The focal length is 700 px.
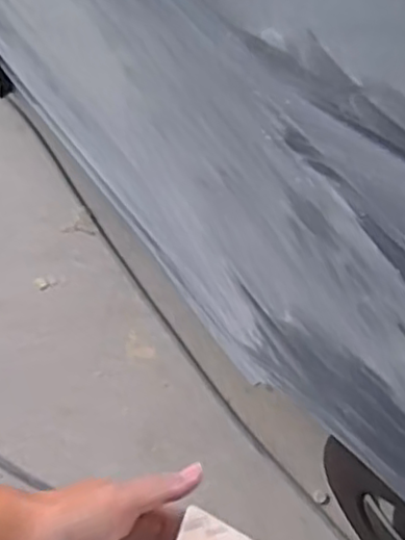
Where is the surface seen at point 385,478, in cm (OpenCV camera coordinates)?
(17.0, 19.2, 67.2)

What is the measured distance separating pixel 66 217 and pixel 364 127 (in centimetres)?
107.8

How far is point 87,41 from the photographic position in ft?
2.269

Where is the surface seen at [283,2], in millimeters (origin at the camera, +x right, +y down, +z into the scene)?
(52, -171, 438)

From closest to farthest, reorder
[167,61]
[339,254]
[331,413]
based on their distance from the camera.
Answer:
[339,254] → [167,61] → [331,413]

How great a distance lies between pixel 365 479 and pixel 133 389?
0.504m

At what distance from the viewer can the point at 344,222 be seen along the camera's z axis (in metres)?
0.475

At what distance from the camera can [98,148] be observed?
0.952m

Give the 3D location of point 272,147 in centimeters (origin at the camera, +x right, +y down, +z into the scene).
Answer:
(4.9, -8.7, 49.1)

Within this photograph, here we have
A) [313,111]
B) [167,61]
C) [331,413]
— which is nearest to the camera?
[313,111]

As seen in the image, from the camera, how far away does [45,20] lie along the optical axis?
0.776 meters

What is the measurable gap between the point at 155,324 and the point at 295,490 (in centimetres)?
40.7

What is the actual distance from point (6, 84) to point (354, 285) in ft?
2.791

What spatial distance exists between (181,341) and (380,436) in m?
0.796

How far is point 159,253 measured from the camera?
0.984 m

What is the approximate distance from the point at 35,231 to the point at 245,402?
1.770 feet

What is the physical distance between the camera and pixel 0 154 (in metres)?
1.464

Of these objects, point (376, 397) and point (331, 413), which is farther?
point (331, 413)

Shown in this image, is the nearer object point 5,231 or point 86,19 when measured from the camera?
point 86,19

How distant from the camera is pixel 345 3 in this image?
41.2 cm

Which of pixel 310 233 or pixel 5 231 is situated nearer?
pixel 310 233

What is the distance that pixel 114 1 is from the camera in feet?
1.867

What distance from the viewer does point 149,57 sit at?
22.76 inches
